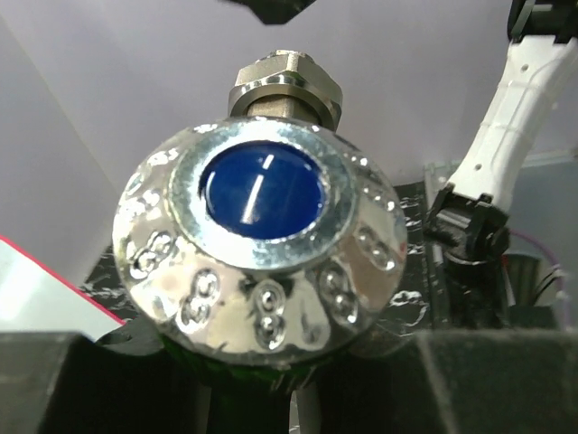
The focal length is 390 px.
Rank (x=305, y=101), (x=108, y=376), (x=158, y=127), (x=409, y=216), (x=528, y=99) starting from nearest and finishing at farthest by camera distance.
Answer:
(x=108, y=376)
(x=305, y=101)
(x=528, y=99)
(x=409, y=216)
(x=158, y=127)

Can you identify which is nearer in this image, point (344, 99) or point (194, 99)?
point (344, 99)

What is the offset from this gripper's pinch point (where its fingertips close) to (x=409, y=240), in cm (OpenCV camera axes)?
(21.0, 1.9, 50.8)

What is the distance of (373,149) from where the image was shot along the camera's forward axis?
2.536 feet

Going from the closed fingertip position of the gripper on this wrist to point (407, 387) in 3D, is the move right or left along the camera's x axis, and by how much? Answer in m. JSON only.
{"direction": "right", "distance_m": 0.022}

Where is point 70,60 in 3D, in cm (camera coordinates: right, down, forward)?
(-44.5, -32.0, 76.4)

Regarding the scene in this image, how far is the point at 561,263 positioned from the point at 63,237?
90.5 centimetres

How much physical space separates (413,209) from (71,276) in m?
0.73

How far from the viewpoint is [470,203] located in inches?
18.58

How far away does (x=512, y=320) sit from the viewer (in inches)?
19.76

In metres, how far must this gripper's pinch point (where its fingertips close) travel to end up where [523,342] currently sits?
0.12

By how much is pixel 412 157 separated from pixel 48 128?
762 mm

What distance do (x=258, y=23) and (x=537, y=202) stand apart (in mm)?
541

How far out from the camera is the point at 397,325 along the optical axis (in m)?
0.54

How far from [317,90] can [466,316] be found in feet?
1.56

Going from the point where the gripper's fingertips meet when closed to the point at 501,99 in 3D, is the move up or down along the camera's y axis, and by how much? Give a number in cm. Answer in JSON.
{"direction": "up", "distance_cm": 15.5}

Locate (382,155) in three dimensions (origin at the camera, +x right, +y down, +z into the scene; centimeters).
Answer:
(18.2, -11.9, 78.0)

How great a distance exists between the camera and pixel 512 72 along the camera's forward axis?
1.524 ft

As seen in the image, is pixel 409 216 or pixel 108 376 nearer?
pixel 108 376

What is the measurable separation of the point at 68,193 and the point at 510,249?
0.87 m

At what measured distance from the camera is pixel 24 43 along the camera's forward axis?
2.490ft

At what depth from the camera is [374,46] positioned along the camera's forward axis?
65.3cm

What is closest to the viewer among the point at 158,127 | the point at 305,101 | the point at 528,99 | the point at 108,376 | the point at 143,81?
the point at 108,376

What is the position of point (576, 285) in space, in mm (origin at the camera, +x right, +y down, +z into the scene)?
(365, 87, 515)

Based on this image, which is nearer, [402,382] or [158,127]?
[402,382]

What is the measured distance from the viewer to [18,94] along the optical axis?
2.453ft

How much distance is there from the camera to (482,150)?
472mm
